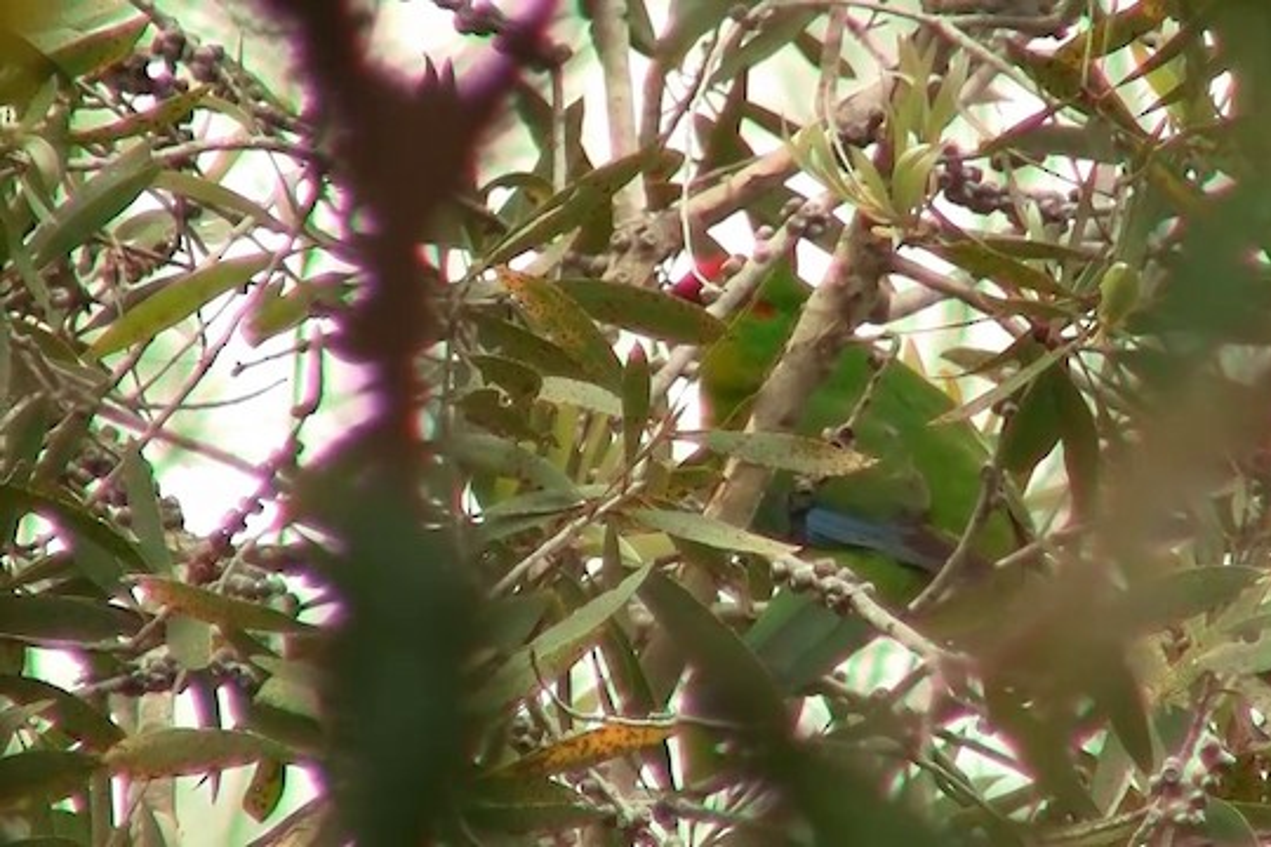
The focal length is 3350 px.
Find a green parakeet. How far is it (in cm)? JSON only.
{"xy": [886, 429], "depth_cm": 149.1}
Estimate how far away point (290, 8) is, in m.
0.464
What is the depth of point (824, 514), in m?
1.414
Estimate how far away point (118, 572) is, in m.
0.951
